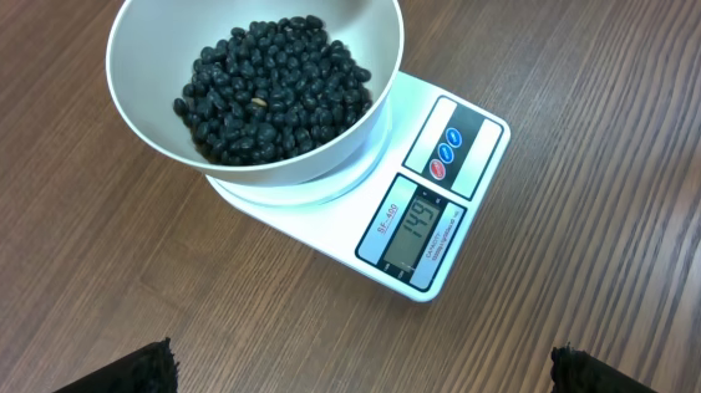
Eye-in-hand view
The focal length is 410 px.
Query: Along the direction of approach, how far does the display located at (415, 228) lie ahead of the tips?
Result: Roughly 7.0 inches
Query: left or right to line up w/ the display located at (415, 228)?
Result: Right
Query: How should the TCP move, along its own three axes, to reach the bowl located at (163, 29)?
Result: Left by 5.3 inches / up by 2.8 inches / forward by 8.4 inches
Query: how far forward must the claw go to be level with the scale located at (381, 213)
Result: Roughly 7.2 inches
Query: How far left or right should I steer the arm to line up with the scale located at (381, 213)?
Result: Right by 0.2 inches
